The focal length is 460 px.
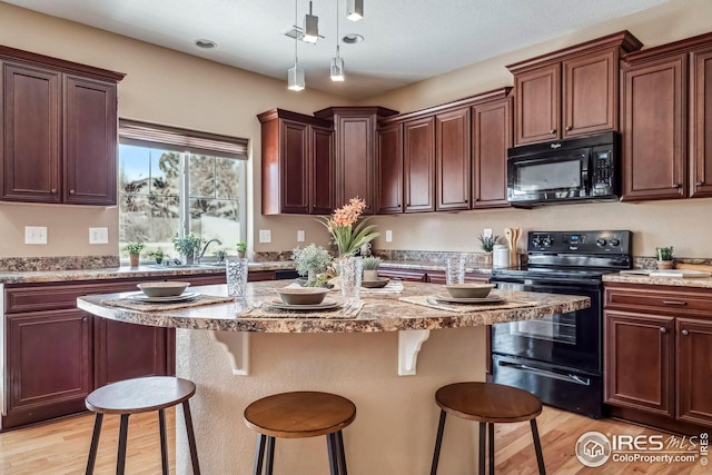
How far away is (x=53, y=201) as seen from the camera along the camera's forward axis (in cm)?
308

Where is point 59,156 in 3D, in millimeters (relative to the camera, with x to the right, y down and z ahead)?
(-1979, -542, 3098)

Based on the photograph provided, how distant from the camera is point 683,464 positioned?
235cm

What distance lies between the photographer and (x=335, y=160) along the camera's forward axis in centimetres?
468

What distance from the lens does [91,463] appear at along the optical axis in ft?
5.39

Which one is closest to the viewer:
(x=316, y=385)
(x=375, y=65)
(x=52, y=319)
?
(x=316, y=385)

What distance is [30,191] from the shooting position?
3.01 metres

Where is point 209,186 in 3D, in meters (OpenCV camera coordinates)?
(-1.36, -0.48, 4.32)

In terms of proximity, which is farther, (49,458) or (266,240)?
(266,240)

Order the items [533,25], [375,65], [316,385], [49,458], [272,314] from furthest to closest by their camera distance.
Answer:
[375,65], [533,25], [49,458], [316,385], [272,314]

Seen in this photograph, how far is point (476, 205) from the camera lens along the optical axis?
12.9 feet

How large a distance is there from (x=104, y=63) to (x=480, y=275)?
3.31 metres

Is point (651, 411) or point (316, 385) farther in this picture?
point (651, 411)

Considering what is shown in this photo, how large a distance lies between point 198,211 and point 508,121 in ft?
9.15

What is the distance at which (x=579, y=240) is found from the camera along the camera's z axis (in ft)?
11.5

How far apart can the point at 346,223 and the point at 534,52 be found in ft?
9.31

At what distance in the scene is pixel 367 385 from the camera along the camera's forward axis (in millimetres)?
1715

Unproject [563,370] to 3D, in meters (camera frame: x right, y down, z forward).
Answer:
(1.37, 0.88, 3.06)

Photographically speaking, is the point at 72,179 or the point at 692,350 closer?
the point at 692,350

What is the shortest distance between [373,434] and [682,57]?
2.89 metres

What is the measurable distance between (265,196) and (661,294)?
3.29 metres

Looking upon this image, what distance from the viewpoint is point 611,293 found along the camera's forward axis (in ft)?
9.45

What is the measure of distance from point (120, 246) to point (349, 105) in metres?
2.92
